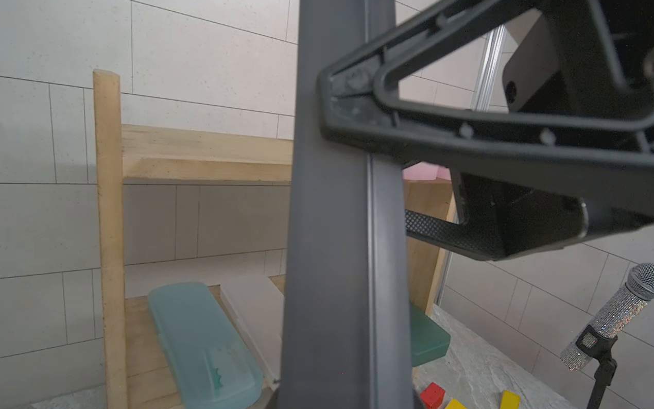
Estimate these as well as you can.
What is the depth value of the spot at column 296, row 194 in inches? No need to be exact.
3 in.
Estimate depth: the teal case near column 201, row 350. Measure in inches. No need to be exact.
14 in.
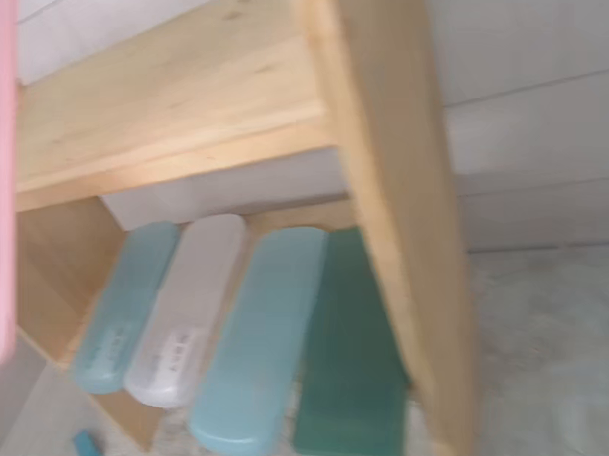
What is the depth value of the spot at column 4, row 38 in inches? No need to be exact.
10 in.
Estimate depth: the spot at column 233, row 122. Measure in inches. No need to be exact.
11 in.
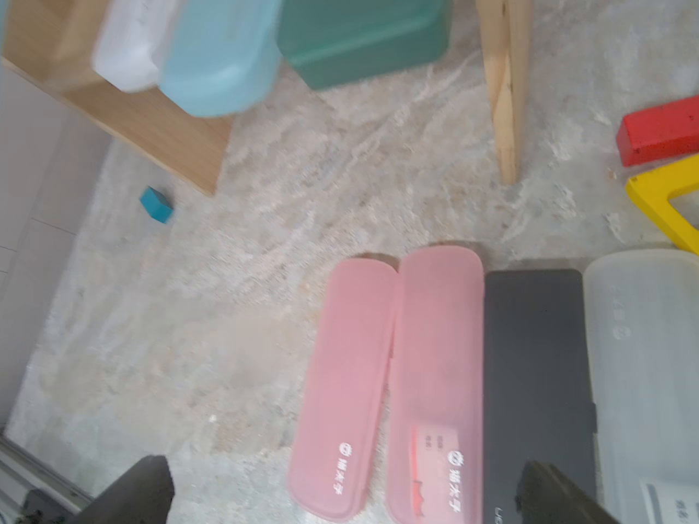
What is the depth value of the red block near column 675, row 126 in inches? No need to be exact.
11 in.
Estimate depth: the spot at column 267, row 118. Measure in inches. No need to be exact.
20 in.
